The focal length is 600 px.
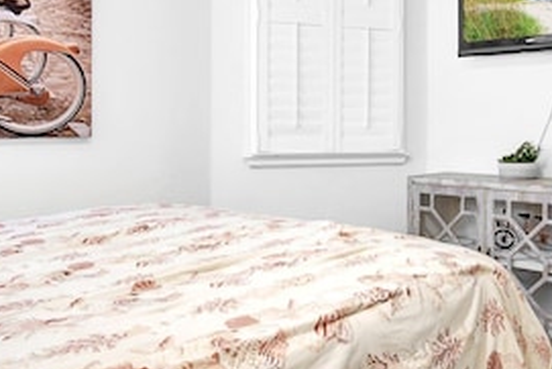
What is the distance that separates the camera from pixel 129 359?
89 cm

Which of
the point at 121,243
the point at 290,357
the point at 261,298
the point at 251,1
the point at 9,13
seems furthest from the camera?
the point at 251,1

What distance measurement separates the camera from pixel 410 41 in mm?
3277

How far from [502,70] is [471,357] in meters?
2.09

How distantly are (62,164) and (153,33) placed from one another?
0.70 meters

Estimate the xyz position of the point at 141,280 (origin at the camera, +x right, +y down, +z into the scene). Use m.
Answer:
(-0.25, 0.19, 1.32)

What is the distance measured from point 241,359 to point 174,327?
14 centimetres

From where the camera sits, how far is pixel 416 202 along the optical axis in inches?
116

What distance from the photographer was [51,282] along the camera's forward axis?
1347 millimetres

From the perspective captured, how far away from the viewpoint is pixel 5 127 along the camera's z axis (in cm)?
255

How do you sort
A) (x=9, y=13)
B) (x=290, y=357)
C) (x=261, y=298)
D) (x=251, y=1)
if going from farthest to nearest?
(x=251, y=1) > (x=9, y=13) > (x=261, y=298) > (x=290, y=357)

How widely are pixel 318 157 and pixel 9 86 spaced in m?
1.38

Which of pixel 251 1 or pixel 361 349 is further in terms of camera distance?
pixel 251 1

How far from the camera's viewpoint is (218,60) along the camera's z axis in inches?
122

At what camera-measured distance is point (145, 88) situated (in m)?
2.91

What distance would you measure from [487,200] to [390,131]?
0.80 metres

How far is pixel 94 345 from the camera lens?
37.2 inches

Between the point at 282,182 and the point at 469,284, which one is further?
the point at 282,182

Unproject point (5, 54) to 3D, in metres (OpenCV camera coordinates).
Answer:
(-0.97, -0.50, 2.53)

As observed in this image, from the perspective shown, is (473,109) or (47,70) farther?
(473,109)

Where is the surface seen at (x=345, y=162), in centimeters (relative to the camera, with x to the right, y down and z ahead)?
(38, -12, 323)

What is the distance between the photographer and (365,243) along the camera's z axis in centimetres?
152

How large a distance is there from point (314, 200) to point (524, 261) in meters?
1.16
